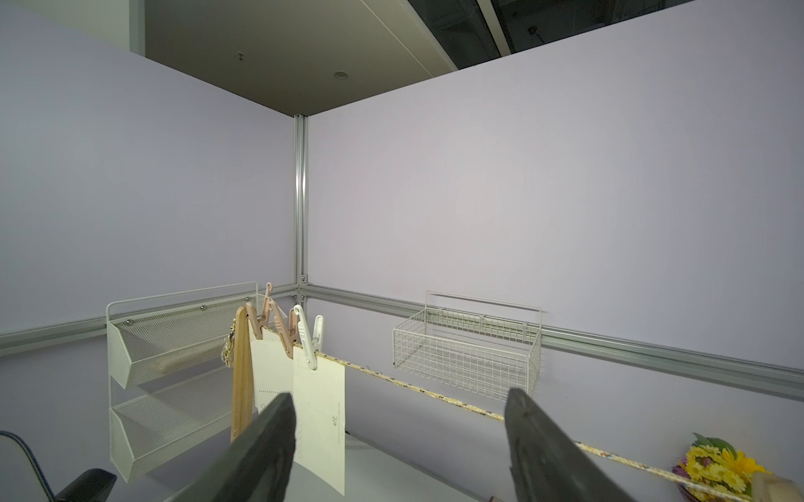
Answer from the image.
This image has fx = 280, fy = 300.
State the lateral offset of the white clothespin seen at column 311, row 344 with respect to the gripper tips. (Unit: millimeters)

108 mm left.

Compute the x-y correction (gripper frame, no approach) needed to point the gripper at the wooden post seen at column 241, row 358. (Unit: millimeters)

247 mm left and 258 mm down.

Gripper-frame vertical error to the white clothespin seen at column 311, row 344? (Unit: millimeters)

168 mm down.

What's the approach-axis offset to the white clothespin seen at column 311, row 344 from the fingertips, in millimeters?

196 mm.

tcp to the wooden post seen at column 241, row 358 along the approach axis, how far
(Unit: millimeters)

257 mm.

